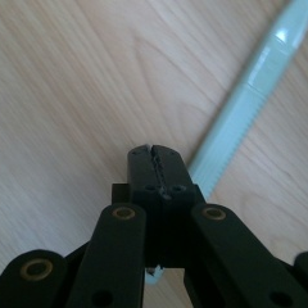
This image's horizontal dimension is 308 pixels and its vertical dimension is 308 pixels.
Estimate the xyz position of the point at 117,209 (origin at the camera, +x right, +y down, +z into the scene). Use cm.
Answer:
(-1.0, 1.5, 7.4)

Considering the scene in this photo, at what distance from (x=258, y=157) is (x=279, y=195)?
0.075 feet

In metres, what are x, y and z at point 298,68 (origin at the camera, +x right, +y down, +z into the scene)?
(0.066, -0.039, 0.134)

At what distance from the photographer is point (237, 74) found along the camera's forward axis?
13.4 cm

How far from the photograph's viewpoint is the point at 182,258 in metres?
0.08

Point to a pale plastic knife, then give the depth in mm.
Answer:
(248,83), 131 mm

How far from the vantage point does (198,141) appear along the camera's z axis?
138 millimetres

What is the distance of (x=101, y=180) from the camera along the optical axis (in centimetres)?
14.0

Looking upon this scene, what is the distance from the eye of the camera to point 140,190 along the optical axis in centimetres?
7.9

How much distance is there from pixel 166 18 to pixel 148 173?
0.08 meters

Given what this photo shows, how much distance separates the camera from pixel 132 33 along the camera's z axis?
12.7 centimetres

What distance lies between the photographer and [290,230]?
149 mm

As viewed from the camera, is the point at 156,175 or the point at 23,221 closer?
the point at 156,175

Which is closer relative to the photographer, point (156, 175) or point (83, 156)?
point (156, 175)

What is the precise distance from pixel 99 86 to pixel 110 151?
3.2 centimetres

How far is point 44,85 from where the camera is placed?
12.9 centimetres

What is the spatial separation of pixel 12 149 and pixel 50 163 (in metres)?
0.02

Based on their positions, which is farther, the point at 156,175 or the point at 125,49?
the point at 125,49
